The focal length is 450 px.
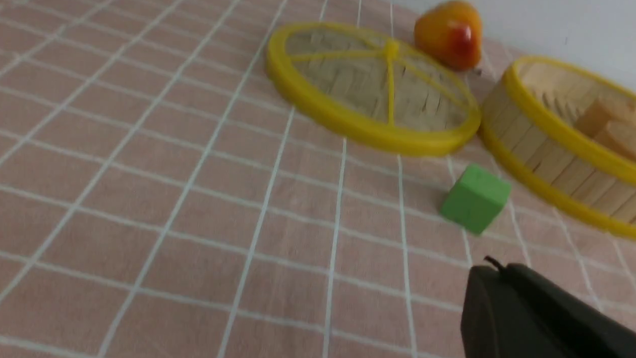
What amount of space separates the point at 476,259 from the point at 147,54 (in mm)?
302

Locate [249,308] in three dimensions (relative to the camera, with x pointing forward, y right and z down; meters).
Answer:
(0.231, -0.035, 0.066)

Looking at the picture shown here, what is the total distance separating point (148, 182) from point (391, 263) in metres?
0.157

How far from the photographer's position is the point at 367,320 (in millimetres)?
246

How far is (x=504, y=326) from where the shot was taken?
89mm

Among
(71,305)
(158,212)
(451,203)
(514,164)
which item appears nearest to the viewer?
(71,305)

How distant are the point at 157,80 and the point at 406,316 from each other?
252 mm

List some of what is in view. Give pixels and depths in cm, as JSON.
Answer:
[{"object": "lid", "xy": [373, 88], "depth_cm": 39.4}]

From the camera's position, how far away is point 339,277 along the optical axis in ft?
0.863

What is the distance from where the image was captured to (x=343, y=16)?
22.75 inches

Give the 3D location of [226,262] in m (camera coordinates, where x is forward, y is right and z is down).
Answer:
(0.247, -0.050, 0.046)

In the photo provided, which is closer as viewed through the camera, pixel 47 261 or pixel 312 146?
pixel 47 261

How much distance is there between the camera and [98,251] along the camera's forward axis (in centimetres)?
23.0

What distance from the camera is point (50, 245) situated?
0.224 metres

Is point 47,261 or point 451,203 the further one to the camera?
point 451,203

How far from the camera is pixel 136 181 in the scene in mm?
272

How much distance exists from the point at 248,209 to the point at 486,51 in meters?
0.511

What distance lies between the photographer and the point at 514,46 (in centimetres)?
72.3
